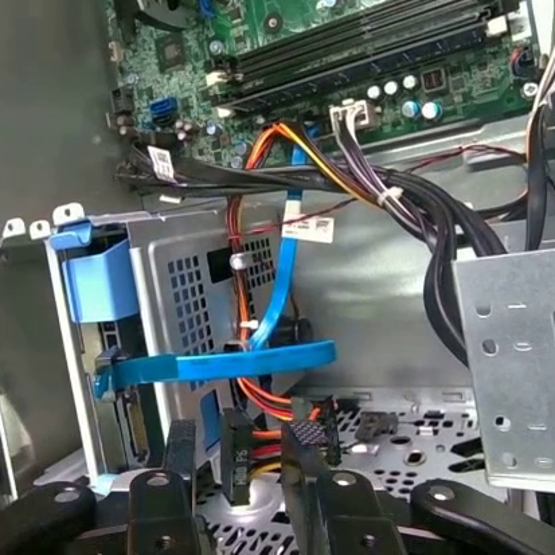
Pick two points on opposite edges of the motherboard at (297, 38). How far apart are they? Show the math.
True size ≈ 25.6 cm
Opposite edges: (109, 38), (535, 38)
Size in the image = 535 - 109 = 426 px
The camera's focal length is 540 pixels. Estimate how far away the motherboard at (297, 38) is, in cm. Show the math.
Distance = focal length × true size / size in the image = 540 × 25.6 / 426 = 32.5 cm
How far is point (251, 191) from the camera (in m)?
0.266
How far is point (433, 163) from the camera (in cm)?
27.4
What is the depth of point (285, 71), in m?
0.301
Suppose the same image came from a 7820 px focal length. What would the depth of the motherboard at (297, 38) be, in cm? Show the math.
Distance = focal length × true size / size in the image = 7820 × 25.6 / 426 = 469.9 cm
